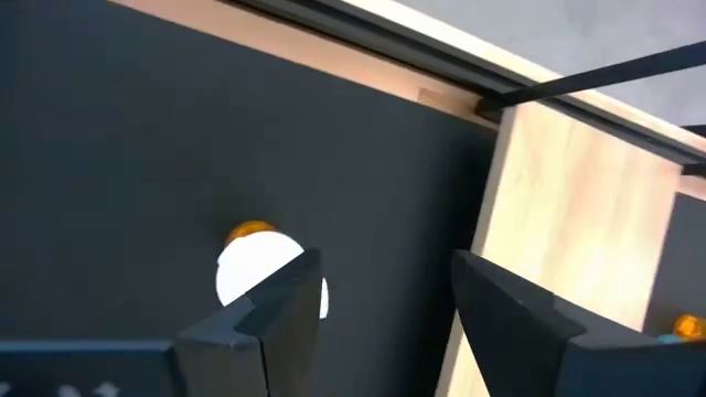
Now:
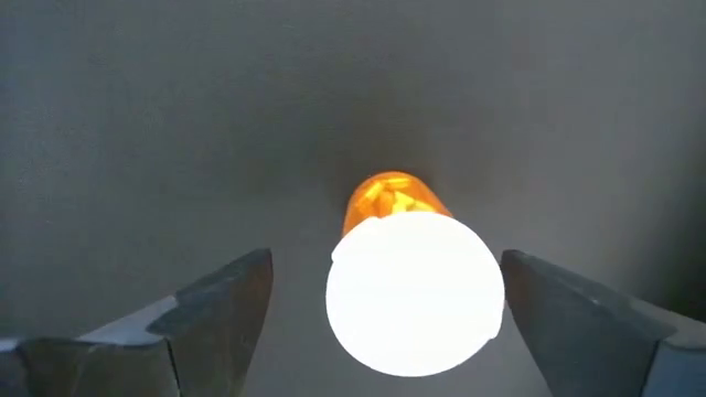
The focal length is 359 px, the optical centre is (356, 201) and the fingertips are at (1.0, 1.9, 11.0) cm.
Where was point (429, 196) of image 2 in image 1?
[272, 228]
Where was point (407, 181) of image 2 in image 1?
[261, 222]
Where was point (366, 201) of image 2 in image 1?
[237, 232]
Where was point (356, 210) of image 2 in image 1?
[231, 238]
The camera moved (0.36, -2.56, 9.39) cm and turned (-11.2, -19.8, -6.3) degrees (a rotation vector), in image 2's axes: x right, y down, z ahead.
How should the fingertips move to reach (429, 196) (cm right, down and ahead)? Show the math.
In image 1: (272, 228)
Lens distortion: small
Without the rotation = (272, 228) rotated by (11.2, 19.8, 6.3) degrees = (399, 155)
Shift in y = 155 - 196 = -41 px
Pixels from centre = 155 - 201 = -46 px
Depth = (focal length * move down - pixels from centre * move ahead) / shift = (359 * (-2.56) - (-46) * 9.39) / (-41) = (-919.04 - (-431.94)) / (-41) = -487.1 / (-41) = 11.9 cm
Right of the camera = (x - centre x) * depth / focal length = (429 - 356) * 11.9 / 359 = 2.4 cm
Down from the camera = (y - centre y) * depth / focal length = (196 - 201) * 11.9 / 359 = -0.2 cm
Offset = (right, down, depth) - fingertips = (2.4, -0.2, 11.9) - (1.0, 1.9, 11.0) = (1.4, -2.1, 0.9) cm
Between the fingers? no
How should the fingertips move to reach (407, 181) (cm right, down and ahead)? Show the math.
In image 1: (261, 222)
Lens distortion: small
Without the rotation = (261, 222) rotated by (11.2, 19.8, 6.3) degrees = (389, 148)
Shift in y = 148 - 181 = -33 px
Pixels from centre = 148 - 201 = -53 px
Depth = (focal length * move down - pixels from centre * move ahead) / shift = (359 * (-2.56) - (-53) * 9.39) / (-33) = (-919.04 - (-497.67)) / (-33) = -421.37 / (-33) = 12.8 cm
Right of the camera = (x - centre x) * depth / focal length = (407 - 356) * 12.8 / 359 = 1.8 cm
Down from the camera = (y - centre y) * depth / focal length = (181 - 201) * 12.8 / 359 = -0.7 cm
Offset = (right, down, depth) - fingertips = (1.8, -0.7, 12.8) - (1.0, 1.9, 11.0) = (0.8, -2.6, 1.8) cm
Between the fingers? no
